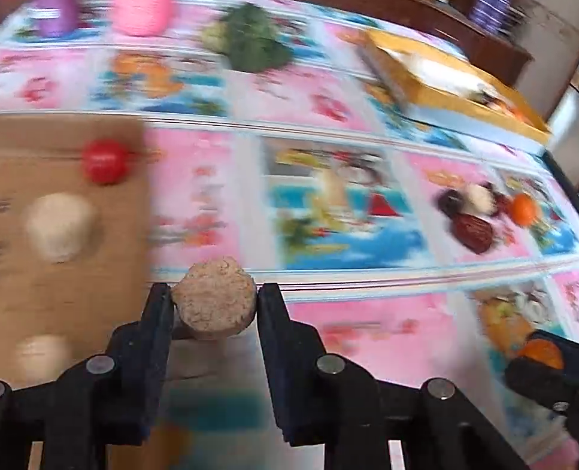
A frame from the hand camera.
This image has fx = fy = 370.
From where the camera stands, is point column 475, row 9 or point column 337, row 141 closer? Point column 337, row 141.
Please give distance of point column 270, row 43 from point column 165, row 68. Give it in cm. Approximately 12.8 cm.
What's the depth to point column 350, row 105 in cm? Approximately 38.1 cm.
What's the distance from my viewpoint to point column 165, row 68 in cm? Approximately 33.5 cm.
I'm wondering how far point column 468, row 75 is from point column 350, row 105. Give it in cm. Approximately 34.0 cm.
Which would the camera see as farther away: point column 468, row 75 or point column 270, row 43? Point column 468, row 75.
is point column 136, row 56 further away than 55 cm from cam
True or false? False.
